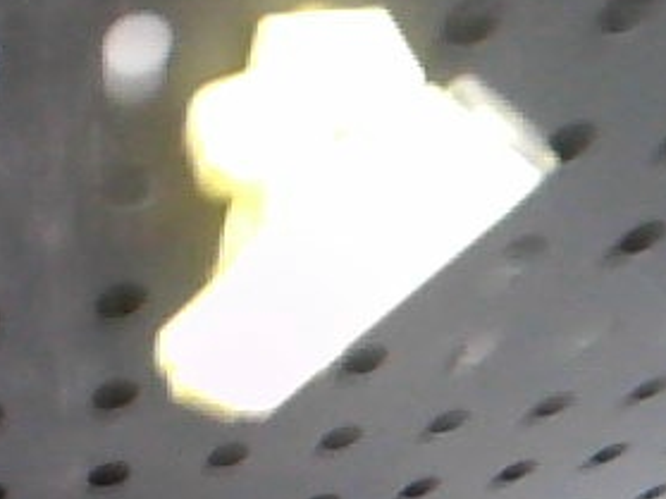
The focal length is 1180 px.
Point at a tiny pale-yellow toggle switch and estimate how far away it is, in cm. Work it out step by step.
Location: (359, 175)
Opposite edges: (205, 86), (393, 309)
Size in the image = sqrt((393 - 205)^2 + (309 - 86)^2) = 292 px
Actual size: about 3.4 cm
Depth = focal length * actual size / size in the image = 1180 * 3.4 / 292 = 13.7 cm
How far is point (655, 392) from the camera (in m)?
0.192
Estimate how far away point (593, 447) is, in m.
0.198
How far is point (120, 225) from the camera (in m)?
0.140
